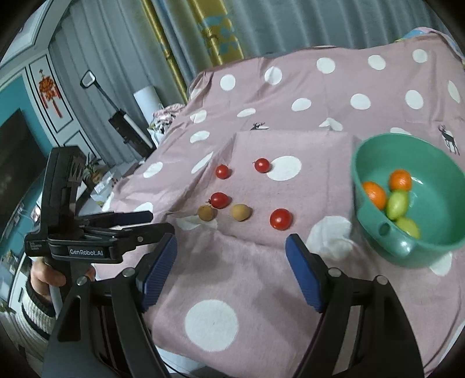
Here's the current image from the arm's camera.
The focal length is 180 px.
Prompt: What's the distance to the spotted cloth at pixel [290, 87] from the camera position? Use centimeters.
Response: Its depth is about 52.9 cm.

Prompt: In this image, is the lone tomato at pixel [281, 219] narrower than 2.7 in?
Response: Yes.

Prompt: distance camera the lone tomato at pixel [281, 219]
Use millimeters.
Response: 225 mm, roughly.

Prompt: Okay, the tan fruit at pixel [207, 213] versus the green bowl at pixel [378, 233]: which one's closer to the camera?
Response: That would be the green bowl.

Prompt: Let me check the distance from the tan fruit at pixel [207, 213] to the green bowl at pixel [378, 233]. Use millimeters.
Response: Just about 240 mm.

